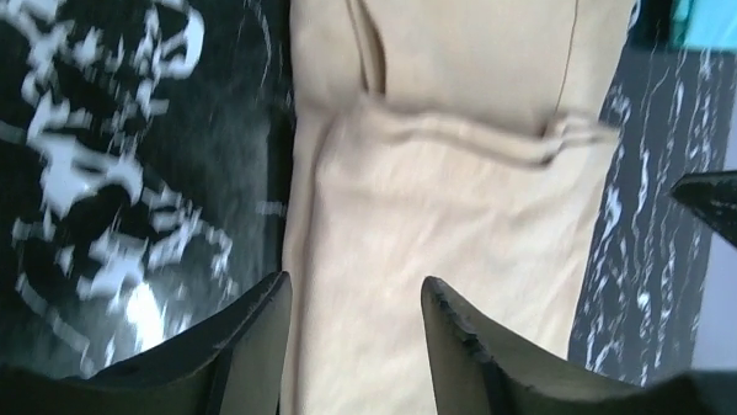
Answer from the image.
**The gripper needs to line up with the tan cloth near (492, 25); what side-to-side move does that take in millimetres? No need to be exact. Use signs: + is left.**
-64

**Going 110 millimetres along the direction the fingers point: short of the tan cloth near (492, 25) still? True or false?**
true

